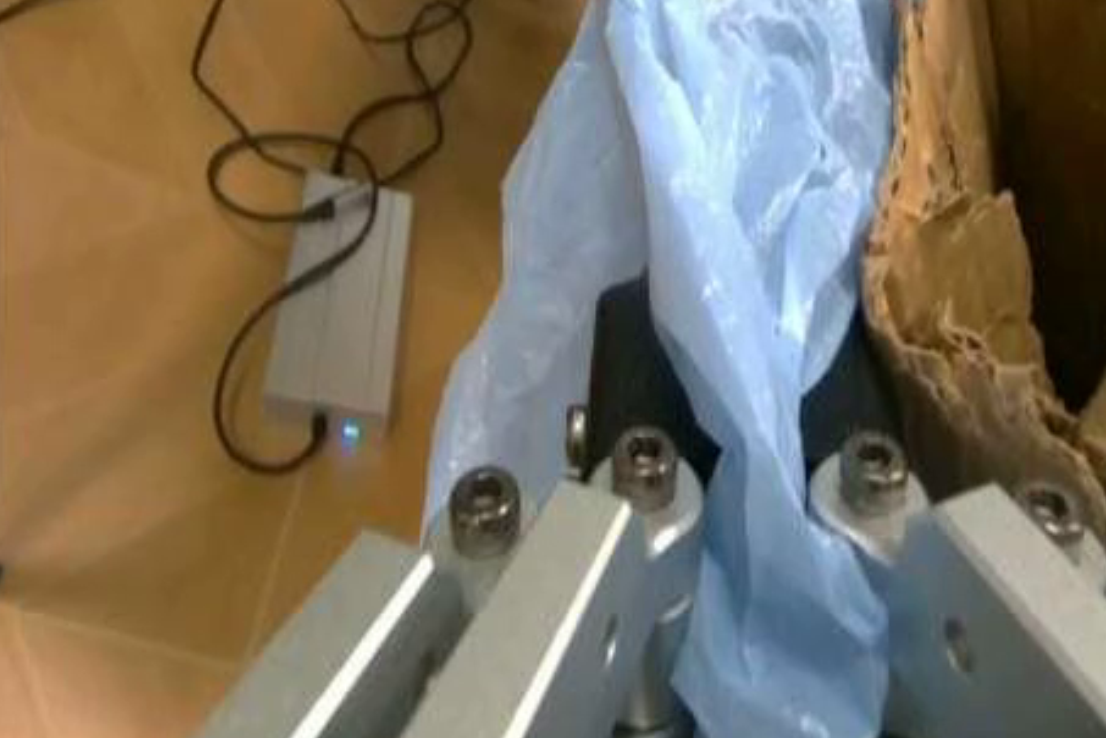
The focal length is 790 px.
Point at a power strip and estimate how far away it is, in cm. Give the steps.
Location: (338, 316)
Opposite edges: (293, 289), (402, 305)
Apparent span = √((402 − 293)² + (305 − 289)²) = 110 px
Physical span ≈ 12.3 cm
Depth = focal length × physical span / apparent span = 790 × 12.3 / 110 = 88.3 cm
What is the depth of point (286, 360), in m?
0.872
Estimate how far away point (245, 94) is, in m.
1.063
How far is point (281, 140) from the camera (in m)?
1.051
